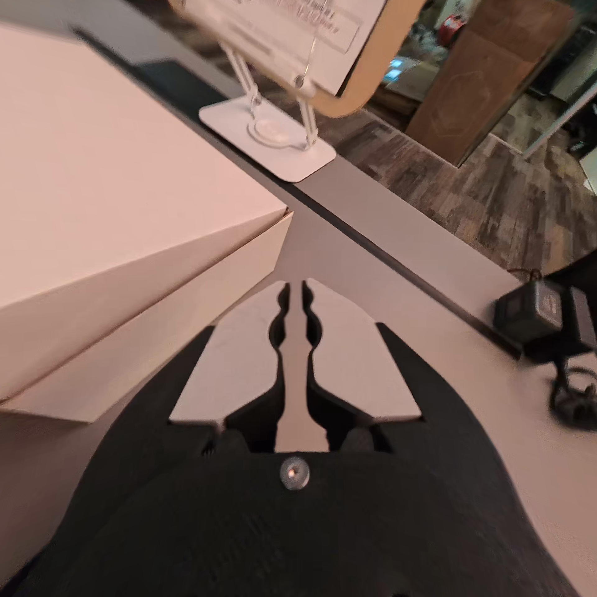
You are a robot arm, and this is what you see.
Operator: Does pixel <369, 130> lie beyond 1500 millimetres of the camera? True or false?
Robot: True
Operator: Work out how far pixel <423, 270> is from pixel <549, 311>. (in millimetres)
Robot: 163 millimetres
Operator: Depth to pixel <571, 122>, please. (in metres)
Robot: 3.562 metres
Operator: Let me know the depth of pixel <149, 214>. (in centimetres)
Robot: 15.7 centimetres
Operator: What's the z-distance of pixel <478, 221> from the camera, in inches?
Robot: 75.1 inches
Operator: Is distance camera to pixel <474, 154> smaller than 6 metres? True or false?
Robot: True
